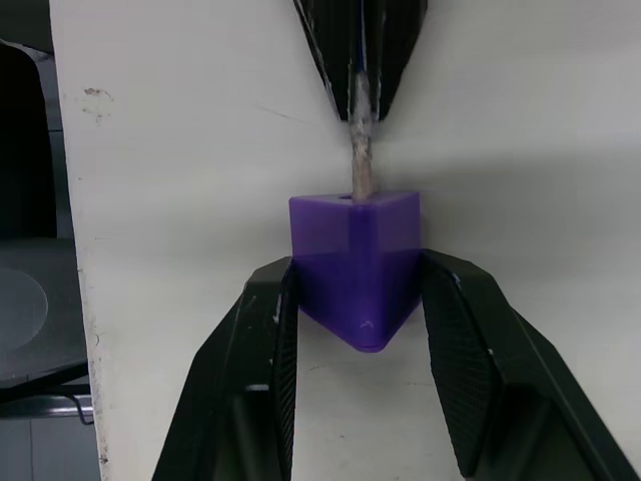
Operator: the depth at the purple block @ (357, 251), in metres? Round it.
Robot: 0.08 m.
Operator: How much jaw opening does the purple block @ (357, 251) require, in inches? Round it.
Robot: 1 in.
